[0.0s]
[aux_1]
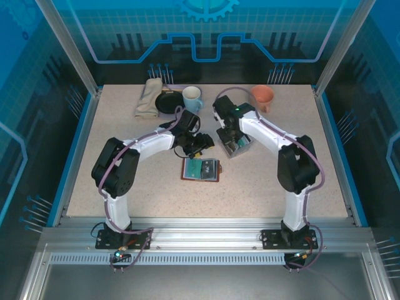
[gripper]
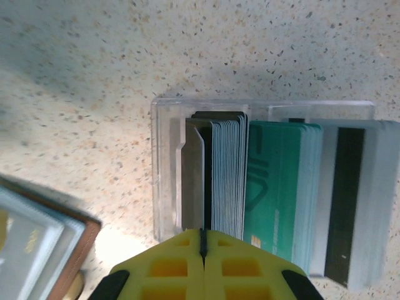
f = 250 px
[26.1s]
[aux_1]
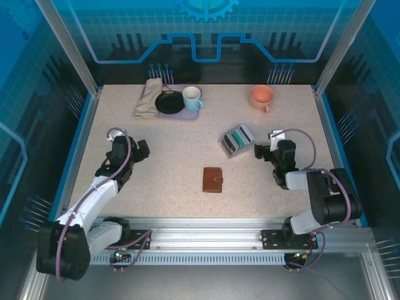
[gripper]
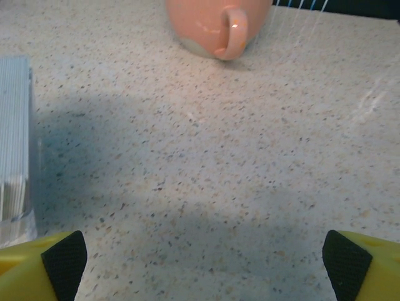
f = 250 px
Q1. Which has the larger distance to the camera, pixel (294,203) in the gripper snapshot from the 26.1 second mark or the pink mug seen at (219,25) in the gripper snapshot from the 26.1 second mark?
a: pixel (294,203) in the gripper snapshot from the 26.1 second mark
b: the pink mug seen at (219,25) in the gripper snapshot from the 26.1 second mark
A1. b: the pink mug seen at (219,25) in the gripper snapshot from the 26.1 second mark

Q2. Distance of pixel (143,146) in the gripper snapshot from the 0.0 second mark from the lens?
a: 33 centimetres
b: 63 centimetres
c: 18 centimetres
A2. c: 18 centimetres

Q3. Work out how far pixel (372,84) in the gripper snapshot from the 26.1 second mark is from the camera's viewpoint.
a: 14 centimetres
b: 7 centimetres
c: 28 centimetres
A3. c: 28 centimetres

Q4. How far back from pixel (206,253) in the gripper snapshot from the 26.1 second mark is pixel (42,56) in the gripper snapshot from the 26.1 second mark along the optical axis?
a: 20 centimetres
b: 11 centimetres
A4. b: 11 centimetres

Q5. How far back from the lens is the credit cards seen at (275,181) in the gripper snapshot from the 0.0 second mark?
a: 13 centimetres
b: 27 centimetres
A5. a: 13 centimetres

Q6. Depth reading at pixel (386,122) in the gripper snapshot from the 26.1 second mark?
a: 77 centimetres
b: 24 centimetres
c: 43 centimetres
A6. b: 24 centimetres

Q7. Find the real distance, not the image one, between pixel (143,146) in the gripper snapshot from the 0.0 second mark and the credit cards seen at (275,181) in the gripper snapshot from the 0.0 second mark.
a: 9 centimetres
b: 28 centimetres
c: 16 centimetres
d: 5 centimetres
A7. a: 9 centimetres

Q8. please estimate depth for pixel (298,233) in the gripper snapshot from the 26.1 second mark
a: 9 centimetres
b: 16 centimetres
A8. b: 16 centimetres

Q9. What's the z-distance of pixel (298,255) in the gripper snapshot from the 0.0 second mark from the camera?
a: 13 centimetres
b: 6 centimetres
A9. a: 13 centimetres

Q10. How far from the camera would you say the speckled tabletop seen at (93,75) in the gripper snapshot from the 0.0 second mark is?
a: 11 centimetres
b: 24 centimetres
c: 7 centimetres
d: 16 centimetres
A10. d: 16 centimetres

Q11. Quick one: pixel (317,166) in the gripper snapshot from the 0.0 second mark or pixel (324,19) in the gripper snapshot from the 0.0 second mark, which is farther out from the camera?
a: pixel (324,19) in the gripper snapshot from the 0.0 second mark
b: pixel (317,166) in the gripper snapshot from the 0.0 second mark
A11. a: pixel (324,19) in the gripper snapshot from the 0.0 second mark

